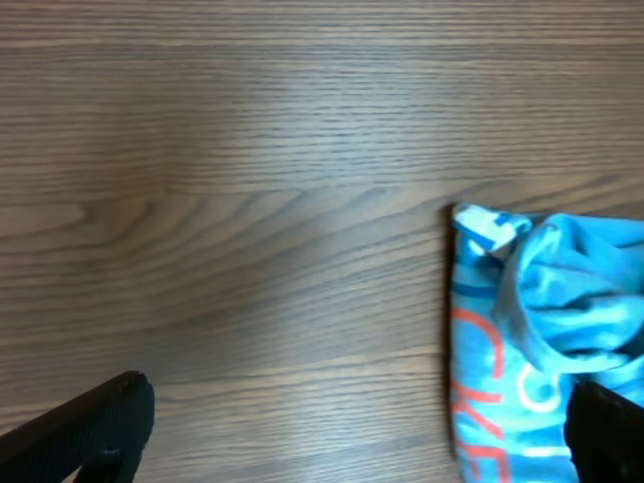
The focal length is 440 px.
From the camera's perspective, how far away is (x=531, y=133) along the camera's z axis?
0.986ft

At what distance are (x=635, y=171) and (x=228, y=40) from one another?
310 mm

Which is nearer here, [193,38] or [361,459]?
[193,38]

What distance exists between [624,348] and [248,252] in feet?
0.820

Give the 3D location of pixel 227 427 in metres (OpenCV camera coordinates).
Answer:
(-0.065, 0.129, 0.308)

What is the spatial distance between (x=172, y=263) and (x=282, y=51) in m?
0.149

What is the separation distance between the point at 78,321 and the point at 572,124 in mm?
361

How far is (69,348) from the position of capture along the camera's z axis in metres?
0.286

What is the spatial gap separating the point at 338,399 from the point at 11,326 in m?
0.212

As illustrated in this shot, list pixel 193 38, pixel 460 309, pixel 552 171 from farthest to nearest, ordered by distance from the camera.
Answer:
pixel 552 171
pixel 460 309
pixel 193 38

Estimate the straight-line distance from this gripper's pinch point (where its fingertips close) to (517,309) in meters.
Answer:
0.179

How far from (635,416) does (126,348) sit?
0.286 m

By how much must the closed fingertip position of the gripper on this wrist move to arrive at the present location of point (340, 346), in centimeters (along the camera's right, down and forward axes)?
(0.5, 4.1, 21.4)

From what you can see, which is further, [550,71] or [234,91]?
[550,71]

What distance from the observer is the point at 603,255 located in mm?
289

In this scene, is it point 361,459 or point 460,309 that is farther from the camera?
point 361,459

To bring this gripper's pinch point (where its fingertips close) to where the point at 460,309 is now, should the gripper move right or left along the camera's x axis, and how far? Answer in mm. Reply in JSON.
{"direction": "right", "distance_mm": 85}

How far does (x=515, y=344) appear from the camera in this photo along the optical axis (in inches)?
10.09

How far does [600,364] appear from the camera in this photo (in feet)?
0.815

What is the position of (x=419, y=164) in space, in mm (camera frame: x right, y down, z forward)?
(67, -53, 294)

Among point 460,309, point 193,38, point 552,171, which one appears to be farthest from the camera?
point 552,171

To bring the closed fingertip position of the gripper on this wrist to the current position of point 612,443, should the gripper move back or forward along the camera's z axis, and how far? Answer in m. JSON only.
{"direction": "back", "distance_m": 0.021}

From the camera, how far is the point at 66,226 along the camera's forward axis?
0.898 feet

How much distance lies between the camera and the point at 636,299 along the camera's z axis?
0.257 meters

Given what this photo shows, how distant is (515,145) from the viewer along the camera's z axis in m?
0.300

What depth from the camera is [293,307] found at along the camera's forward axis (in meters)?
0.300

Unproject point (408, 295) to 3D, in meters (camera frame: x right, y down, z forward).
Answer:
(0.063, 0.039, 0.309)
